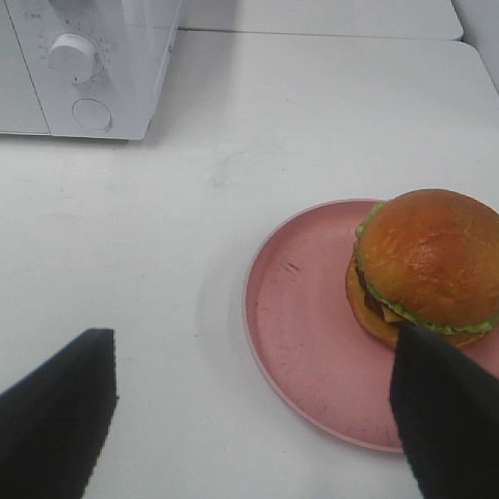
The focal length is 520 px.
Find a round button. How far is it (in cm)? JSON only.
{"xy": [92, 113], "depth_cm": 49.7}
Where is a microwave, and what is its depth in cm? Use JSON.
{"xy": [57, 68], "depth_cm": 44.1}
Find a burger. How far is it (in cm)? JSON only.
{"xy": [434, 264], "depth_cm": 31.9}
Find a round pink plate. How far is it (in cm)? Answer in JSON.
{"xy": [327, 368], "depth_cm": 37.5}
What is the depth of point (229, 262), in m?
0.443
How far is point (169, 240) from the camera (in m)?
0.456
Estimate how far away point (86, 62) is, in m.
0.438
